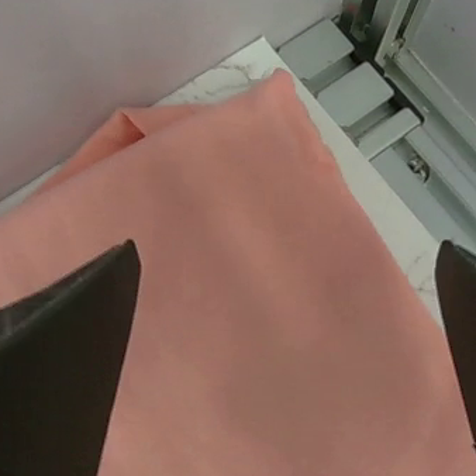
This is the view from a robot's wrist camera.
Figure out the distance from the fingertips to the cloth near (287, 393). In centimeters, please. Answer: roughly 7.2 centimeters
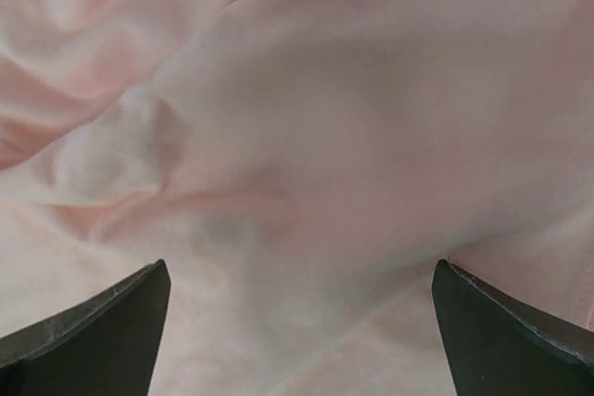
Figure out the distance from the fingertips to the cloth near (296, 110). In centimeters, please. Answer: roughly 5.3 centimeters
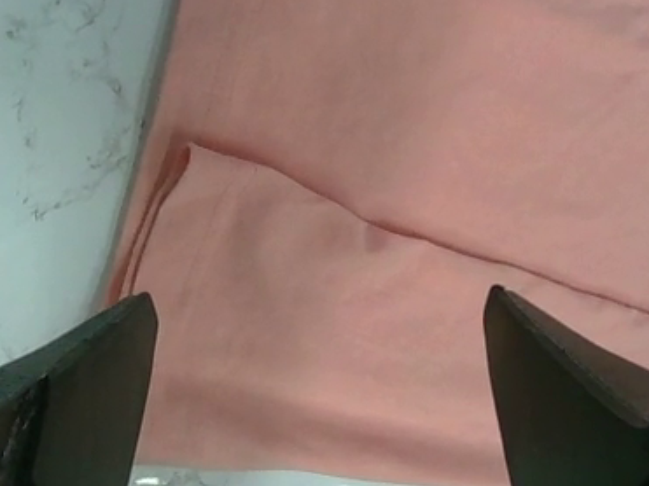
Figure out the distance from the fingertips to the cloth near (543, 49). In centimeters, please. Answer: roughly 17.9 centimeters
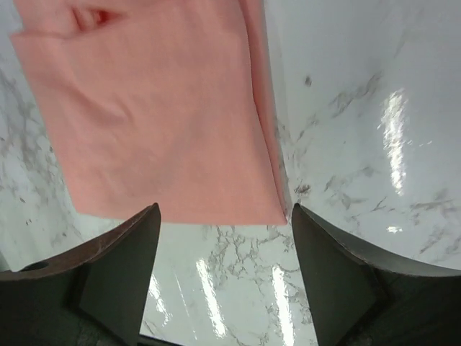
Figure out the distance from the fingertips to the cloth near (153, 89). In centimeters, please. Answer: roughly 14.1 centimeters
